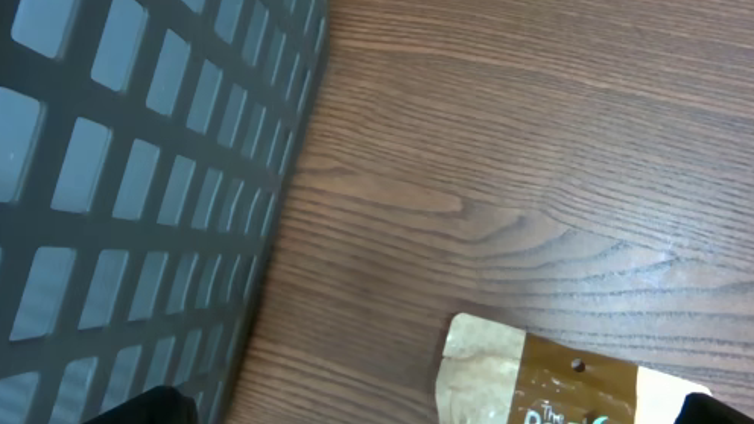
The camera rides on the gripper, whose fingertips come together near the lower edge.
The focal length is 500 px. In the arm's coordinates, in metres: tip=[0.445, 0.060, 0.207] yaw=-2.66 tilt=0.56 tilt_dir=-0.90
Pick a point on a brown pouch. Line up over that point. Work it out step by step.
Brown pouch: pixel (555, 423)
Spot straight below the gripper: (465, 332)
Gap right in the image ≈ 0.050 m
Gap up in the image ≈ -0.045 m
Image right, in the arm's axes = (cos(yaw), sin(yaw)) = (cos(-2.66), sin(-2.66)) = (-0.886, -0.463)
Image up, in the arm's axes = (-sin(yaw), cos(yaw)) = (0.463, -0.886)
Move = gap right × image right + gap up × image up = 0.050 × (-0.886, -0.463) + (-0.045) × (0.463, -0.886) = (-0.065, 0.017) m
Target = tip + move = (0.445, 0.060) + (-0.065, 0.017) = (0.380, 0.077) m
Distance to move = √((-0.065)² + 0.017²) = 0.067 m
Lined up already (within 0.02 m)? 0.067 ≥ 0.02, so no
